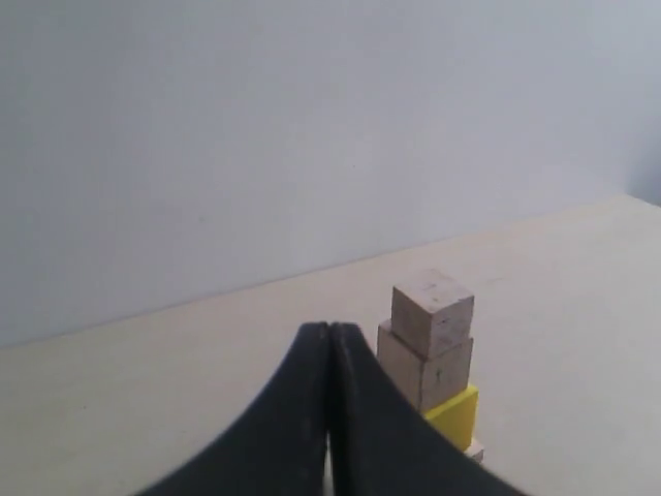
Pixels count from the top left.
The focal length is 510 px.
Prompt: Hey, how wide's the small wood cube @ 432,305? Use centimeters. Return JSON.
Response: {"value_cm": 5}

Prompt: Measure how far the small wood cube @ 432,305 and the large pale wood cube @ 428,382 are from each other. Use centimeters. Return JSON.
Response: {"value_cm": 6}

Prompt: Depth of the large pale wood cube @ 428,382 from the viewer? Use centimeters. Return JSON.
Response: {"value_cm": 35}

